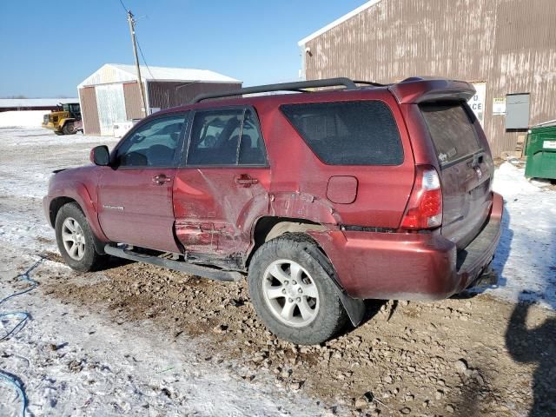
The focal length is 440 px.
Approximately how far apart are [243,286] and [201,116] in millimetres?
1755

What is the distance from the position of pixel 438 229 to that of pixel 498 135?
13119 millimetres

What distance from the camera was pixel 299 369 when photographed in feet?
9.99

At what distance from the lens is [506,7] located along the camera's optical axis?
13062 mm

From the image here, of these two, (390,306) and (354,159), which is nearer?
(354,159)

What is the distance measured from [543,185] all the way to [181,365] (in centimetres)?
851

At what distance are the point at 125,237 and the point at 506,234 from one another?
470cm

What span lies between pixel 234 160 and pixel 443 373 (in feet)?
7.12

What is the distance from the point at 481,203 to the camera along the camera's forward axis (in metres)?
3.62

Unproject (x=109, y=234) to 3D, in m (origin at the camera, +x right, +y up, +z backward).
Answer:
(-1.77, -0.28, -4.63)

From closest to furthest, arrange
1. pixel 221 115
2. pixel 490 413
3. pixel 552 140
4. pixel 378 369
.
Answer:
pixel 490 413, pixel 378 369, pixel 221 115, pixel 552 140

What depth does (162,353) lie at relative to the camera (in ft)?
10.8

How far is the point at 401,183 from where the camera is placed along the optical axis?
2.75 m

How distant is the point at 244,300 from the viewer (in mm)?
4191

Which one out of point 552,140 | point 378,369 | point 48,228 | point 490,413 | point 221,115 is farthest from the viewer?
point 552,140

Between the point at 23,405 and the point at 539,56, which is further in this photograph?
the point at 539,56

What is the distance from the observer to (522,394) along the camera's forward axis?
2662 mm

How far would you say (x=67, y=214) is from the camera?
501 centimetres

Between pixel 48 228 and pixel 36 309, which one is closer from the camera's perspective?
pixel 36 309

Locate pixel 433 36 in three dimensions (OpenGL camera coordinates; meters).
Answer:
(5.05, 5.58, -14.31)

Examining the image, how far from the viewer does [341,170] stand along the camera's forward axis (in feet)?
9.69

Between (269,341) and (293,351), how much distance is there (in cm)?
24

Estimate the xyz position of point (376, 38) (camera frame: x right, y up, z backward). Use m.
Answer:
(3.43, 5.91, -15.39)
